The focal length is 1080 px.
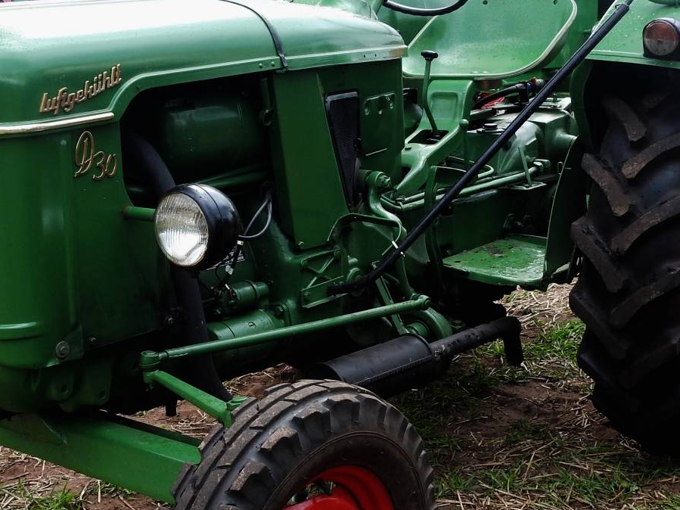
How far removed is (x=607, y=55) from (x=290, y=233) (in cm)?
105

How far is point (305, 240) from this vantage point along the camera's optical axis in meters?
2.61

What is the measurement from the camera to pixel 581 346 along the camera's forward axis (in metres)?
3.10

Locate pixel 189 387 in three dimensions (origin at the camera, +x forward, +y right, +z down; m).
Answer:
(2.13, -0.30, 0.27)

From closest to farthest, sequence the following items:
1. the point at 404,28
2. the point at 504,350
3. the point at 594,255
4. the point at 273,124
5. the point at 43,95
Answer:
1. the point at 43,95
2. the point at 273,124
3. the point at 594,255
4. the point at 504,350
5. the point at 404,28

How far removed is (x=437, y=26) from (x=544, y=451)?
144cm

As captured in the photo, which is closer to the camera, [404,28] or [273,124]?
[273,124]

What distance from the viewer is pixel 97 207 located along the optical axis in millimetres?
2105

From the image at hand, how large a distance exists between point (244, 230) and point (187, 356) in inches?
16.8

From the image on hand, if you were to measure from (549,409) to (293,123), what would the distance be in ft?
5.51

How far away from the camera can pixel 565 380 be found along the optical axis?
13.0 feet

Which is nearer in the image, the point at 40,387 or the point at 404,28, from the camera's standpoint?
the point at 40,387

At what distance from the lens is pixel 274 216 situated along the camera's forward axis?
258 cm

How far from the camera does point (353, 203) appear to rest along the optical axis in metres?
2.82

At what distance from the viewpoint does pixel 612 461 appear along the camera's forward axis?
335 cm

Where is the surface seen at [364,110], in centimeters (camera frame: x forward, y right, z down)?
(281, 6, -37)

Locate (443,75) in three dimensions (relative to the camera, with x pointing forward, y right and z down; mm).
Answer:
(3464, 324, -569)

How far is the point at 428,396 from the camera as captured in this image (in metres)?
3.85

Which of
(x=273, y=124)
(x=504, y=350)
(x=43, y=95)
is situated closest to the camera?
(x=43, y=95)

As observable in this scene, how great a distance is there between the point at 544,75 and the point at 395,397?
118 cm

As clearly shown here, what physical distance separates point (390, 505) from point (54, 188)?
3.08ft

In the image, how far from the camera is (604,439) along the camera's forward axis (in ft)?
11.5
